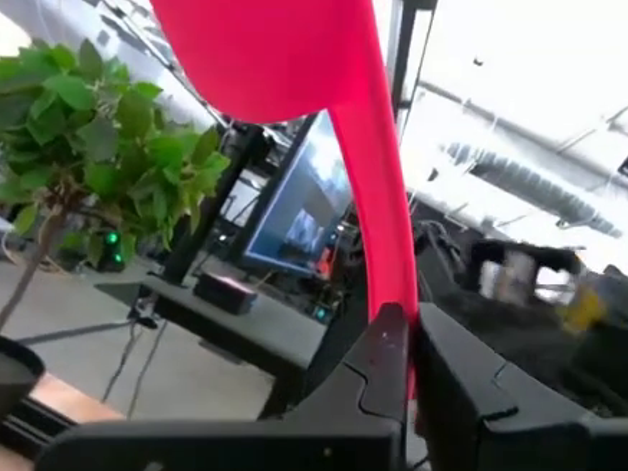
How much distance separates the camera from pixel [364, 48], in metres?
0.090
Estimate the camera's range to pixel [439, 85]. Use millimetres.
4482
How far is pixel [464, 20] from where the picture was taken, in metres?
3.522
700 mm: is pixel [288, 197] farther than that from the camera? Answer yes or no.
yes
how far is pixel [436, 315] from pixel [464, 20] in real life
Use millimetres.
3983
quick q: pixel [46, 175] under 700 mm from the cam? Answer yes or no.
yes
